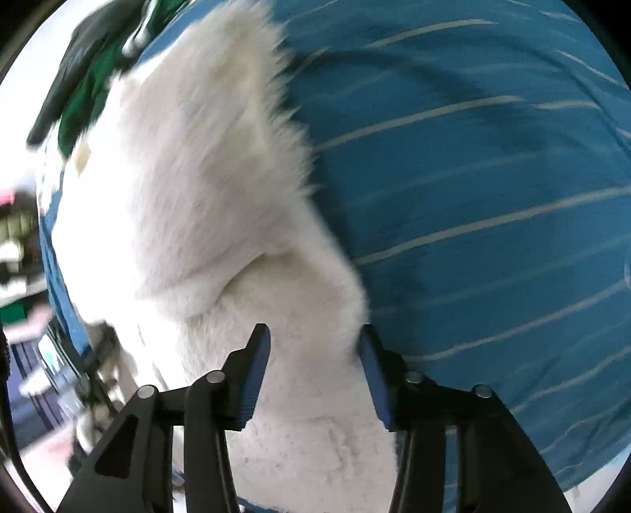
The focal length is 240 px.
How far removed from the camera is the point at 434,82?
83 mm

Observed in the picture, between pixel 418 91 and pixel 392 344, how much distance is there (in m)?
0.132

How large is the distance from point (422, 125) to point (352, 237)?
6.7cm

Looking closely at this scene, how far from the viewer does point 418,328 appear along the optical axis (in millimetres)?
115

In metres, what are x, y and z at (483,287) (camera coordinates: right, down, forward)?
(0.084, 0.009, 0.100)

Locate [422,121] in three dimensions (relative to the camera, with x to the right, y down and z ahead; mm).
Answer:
(51, -70, 92)

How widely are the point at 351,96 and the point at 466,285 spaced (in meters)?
0.111

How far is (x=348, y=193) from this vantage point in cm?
11.2

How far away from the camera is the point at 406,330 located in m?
0.117

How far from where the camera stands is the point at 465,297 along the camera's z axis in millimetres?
104

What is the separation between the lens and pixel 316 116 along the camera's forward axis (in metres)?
0.107

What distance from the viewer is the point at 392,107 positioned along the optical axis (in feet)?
0.310

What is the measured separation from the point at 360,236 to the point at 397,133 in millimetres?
54

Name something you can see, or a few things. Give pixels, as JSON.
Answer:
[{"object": "sweater", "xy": [205, 189]}]

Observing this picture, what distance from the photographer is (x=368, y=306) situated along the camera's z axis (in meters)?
0.120
